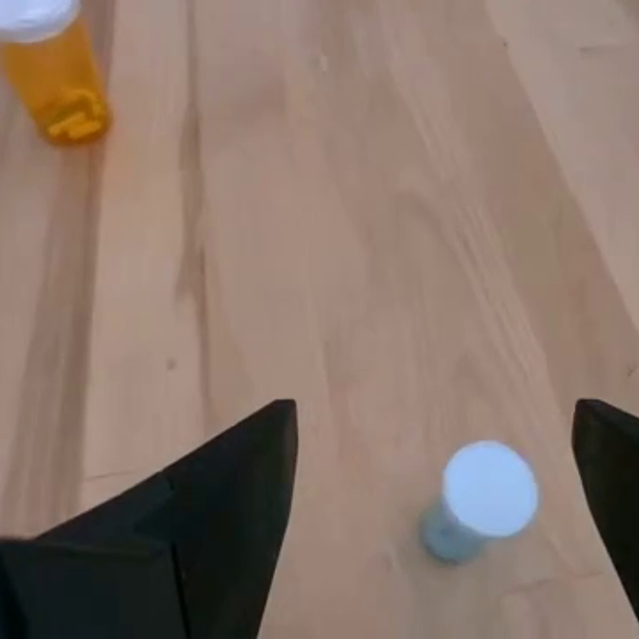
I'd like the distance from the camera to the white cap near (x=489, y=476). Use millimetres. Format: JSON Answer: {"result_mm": 158}
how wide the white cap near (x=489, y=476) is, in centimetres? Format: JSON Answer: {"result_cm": 2.6}
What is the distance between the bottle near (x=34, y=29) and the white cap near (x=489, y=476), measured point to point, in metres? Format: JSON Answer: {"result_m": 0.252}
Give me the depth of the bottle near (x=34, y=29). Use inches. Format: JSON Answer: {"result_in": 9.3}
